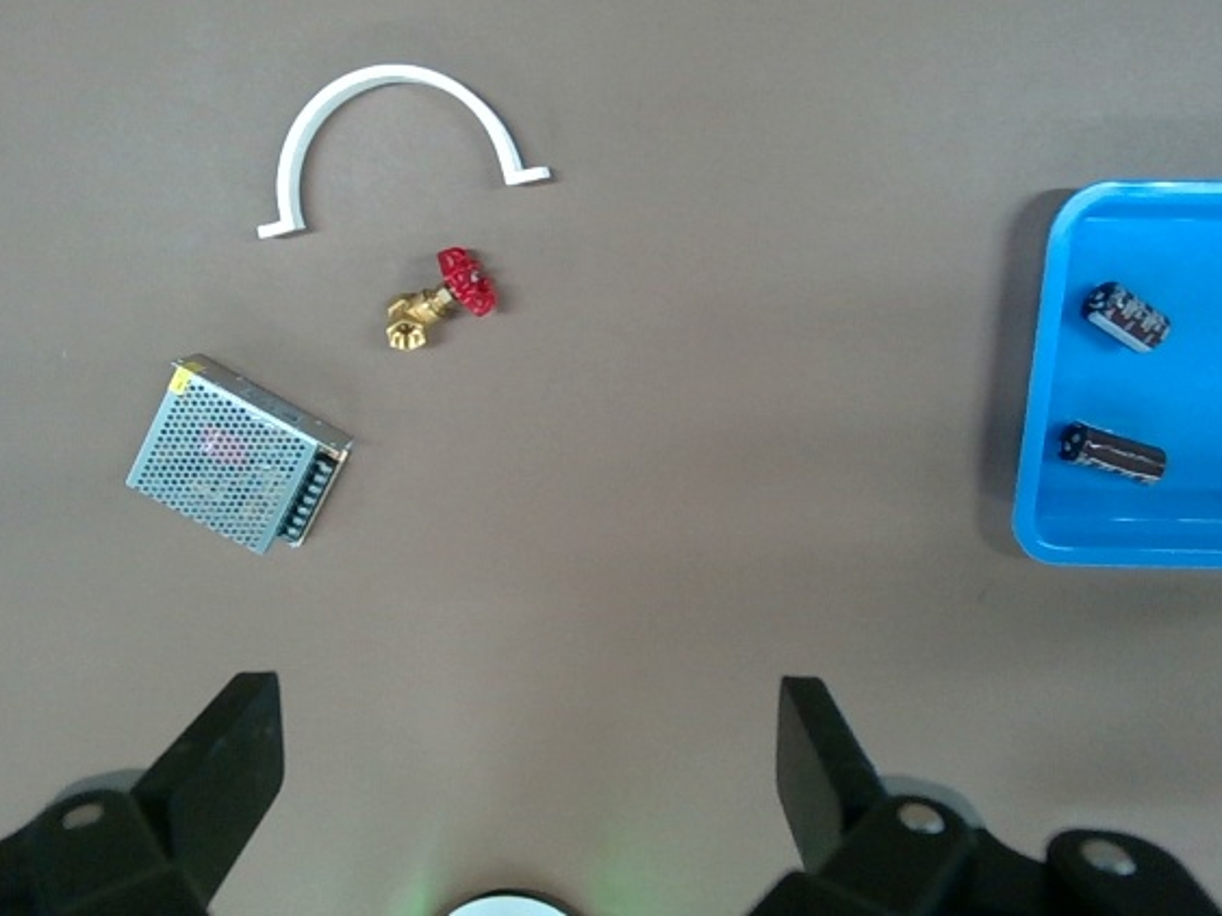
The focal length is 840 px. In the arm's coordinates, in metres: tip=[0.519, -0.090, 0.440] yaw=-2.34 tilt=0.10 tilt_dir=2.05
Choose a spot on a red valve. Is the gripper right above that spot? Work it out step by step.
Red valve: at (461, 270)
Where the gripper would land: (587, 377)
Gap right in the image ≈ -0.080 m
Gap up in the image ≈ 0.078 m
Image right, in the arm's axes = (cos(yaw), sin(yaw)) = (cos(-2.34), sin(-2.34)) = (-0.696, -0.718)
Image up, in the arm's axes = (-sin(yaw), cos(yaw)) = (0.718, -0.696)
Move = gap right · image right + gap up · image up = -0.080 · (-0.696, -0.718) + 0.078 · (0.718, -0.696) = (0.112, 0.003) m
Goal = tip + move = (0.519, -0.090) + (0.112, 0.003) = (0.631, -0.087) m
Distance to move = √(0.112² + 0.003²) = 0.112 m
Lined up (within 0.02 m)? 0.112 ≥ 0.02, so no
